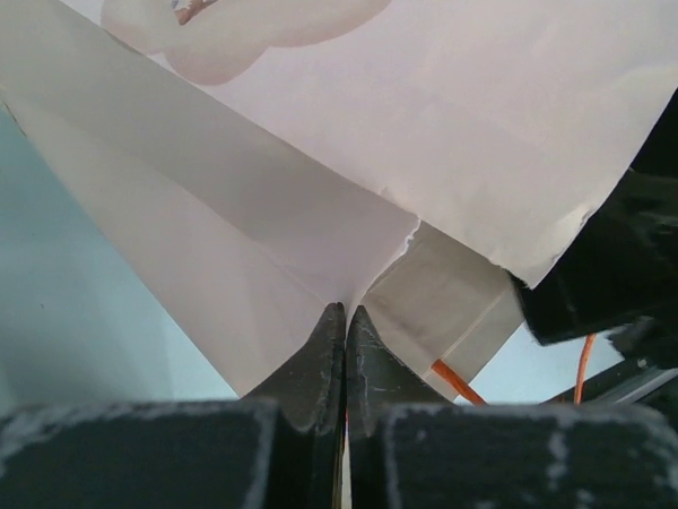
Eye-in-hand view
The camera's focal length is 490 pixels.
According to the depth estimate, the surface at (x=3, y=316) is 25.4 centimeters from the camera.
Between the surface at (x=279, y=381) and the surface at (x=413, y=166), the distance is 5.8 centimeters.
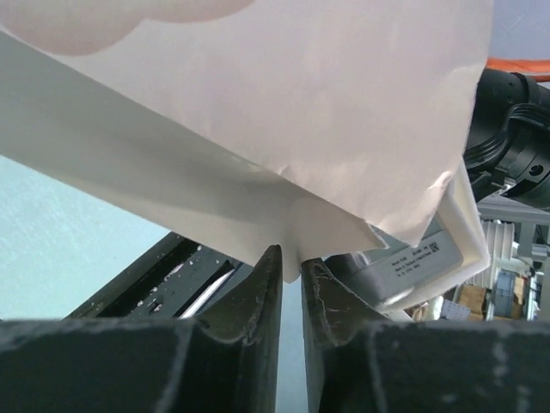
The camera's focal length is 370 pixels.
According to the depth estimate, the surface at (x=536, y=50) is 59.6 centimeters from the camera.
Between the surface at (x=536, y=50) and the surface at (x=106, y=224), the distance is 70.5 centimeters.
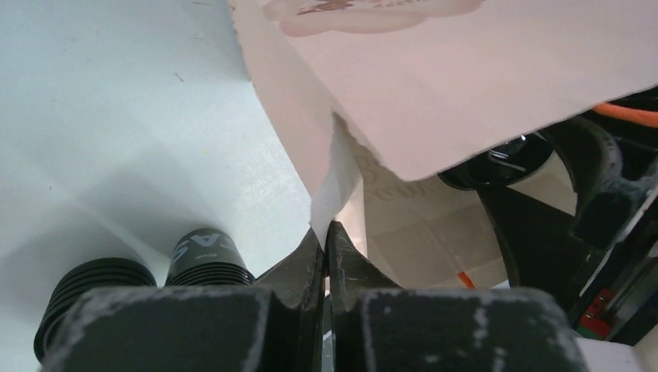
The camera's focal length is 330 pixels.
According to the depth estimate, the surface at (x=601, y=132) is 11.1 centimeters from the camera.
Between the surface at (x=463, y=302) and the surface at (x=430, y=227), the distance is 18.8 centimeters.
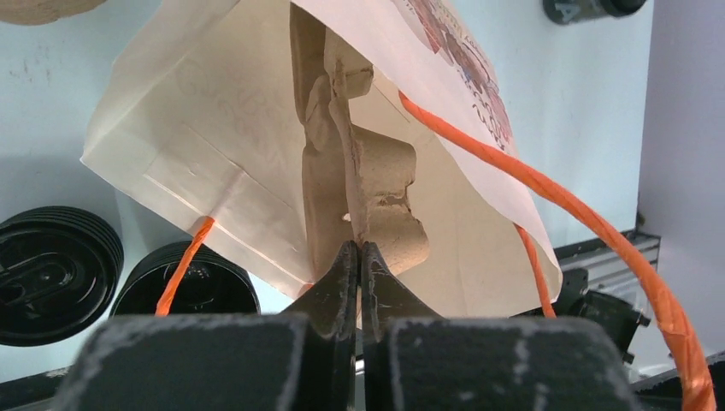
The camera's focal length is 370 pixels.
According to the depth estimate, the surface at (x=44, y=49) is 29.0 centimeters from the camera.
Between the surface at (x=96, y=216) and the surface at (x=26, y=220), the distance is 6.4 centimeters.
